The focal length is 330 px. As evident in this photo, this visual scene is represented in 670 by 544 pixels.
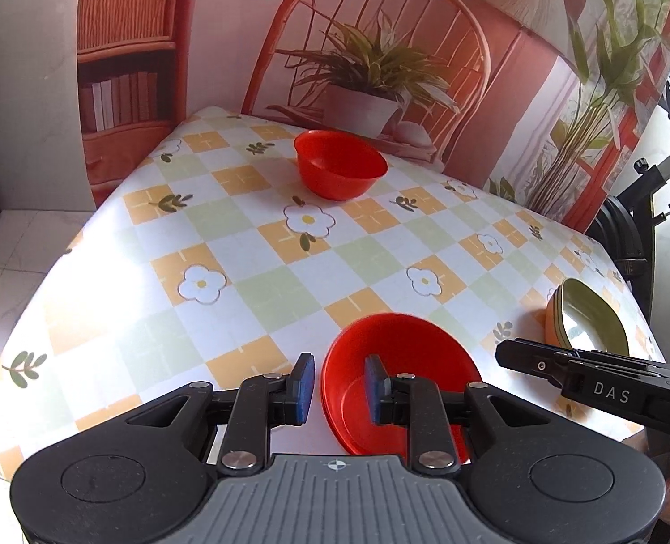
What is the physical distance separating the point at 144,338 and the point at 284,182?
0.255 m

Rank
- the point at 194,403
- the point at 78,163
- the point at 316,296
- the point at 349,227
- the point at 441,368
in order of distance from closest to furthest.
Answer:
the point at 194,403 < the point at 441,368 < the point at 316,296 < the point at 349,227 < the point at 78,163

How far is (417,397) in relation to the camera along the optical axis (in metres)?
0.089

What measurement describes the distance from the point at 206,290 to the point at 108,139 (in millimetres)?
494

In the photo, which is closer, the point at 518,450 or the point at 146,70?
the point at 518,450

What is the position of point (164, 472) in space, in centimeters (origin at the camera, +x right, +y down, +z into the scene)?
(-3.3, 3.9, 5.0)

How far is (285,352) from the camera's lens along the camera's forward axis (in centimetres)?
25.0

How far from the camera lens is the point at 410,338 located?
8.65 inches

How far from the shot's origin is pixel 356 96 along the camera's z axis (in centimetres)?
56.0

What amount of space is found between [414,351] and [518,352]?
2.83 inches

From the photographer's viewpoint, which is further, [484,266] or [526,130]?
[526,130]

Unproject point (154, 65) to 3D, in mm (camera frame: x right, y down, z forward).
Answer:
(-317, -366, 445)

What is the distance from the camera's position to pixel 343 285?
31.6 cm

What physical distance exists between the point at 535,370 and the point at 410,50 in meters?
0.544

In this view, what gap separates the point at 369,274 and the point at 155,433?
0.935ft

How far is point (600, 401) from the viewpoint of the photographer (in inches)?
4.51

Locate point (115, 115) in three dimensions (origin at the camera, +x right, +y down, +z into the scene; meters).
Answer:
(-0.412, -0.297, 0.479)

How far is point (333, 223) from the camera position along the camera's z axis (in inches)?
14.69

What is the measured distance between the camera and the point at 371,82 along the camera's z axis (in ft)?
1.765

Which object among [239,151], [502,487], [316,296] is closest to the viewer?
[502,487]

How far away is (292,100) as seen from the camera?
0.563m

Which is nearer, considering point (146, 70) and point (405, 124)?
point (146, 70)

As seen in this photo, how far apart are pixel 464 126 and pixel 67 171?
1.156 m
